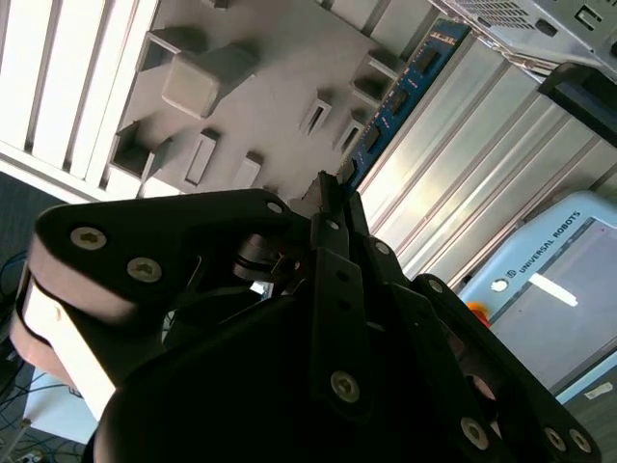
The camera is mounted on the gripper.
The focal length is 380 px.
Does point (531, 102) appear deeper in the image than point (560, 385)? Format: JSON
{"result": false}
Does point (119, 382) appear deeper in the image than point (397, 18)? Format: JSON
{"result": false}
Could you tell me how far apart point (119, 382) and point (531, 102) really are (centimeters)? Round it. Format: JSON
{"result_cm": 39}
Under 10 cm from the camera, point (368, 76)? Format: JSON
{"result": false}
